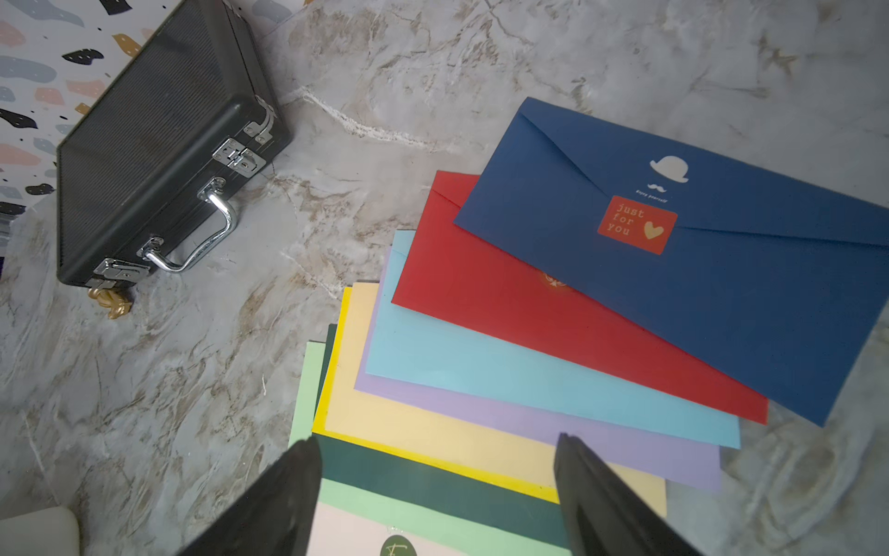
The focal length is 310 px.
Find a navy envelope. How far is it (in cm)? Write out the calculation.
Pixel: (764, 288)
Edge pixels: (638, 324), (729, 158)
Size in pixels = √((729 − 638)² + (324 − 158)²) = 189 px
Physical size ≈ 10.7 cm
Depth = focal length × physical size / size in pixels = 310 × 10.7 / 189 = 17.6 cm
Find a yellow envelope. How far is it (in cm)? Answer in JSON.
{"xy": [492, 456], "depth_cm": 20.4}
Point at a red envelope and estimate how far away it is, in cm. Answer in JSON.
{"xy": [464, 282], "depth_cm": 23.1}
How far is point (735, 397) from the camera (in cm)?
16.5
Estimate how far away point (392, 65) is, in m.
0.305
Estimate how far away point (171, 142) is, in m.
0.306
